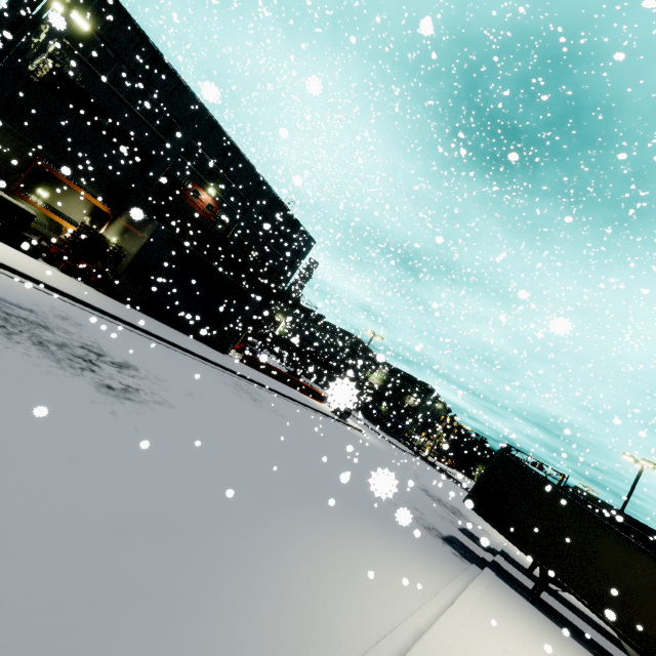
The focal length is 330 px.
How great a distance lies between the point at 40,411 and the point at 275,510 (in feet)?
16.1

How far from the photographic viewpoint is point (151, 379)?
1040 centimetres

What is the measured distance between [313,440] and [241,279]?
20855 mm

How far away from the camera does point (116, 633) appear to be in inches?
122

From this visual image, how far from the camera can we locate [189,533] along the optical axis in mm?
4957

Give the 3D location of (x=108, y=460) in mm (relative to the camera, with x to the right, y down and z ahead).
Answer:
(-3608, 2178, 5383)

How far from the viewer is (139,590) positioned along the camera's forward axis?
11.9ft

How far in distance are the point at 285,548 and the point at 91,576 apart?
3504 millimetres

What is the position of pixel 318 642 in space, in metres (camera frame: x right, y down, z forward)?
(-0.13, 4.31, 4.50)

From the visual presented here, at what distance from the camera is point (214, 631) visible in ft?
12.2

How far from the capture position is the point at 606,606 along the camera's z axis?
10.8m

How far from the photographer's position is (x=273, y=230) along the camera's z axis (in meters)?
33.5

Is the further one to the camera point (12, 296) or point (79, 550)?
point (12, 296)

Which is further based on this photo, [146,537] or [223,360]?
[223,360]

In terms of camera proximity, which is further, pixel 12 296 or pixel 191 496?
pixel 12 296

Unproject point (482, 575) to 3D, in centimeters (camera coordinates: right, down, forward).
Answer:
(529, 850, 1126)

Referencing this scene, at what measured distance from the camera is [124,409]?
743 centimetres

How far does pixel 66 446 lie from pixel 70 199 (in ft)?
77.1

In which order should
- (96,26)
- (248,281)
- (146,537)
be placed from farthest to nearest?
1. (248,281)
2. (96,26)
3. (146,537)

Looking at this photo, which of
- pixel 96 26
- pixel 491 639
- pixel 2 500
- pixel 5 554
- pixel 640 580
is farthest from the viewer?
pixel 96 26

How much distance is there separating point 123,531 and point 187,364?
39.2 ft

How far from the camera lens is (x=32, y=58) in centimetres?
1833

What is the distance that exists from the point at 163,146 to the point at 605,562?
3320cm
